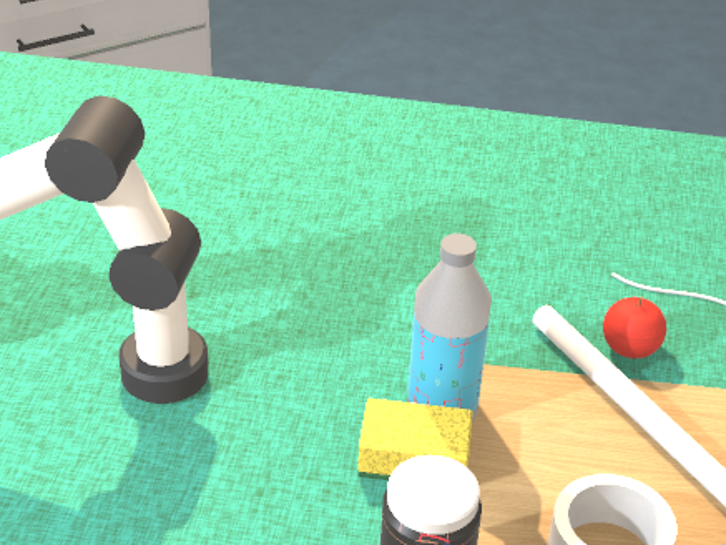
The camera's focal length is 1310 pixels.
| point (x=248, y=356) observed depth | 127 centimeters |
| depth of point (x=145, y=376) | 120 centimeters |
| range to point (x=186, y=160) | 153 centimeters |
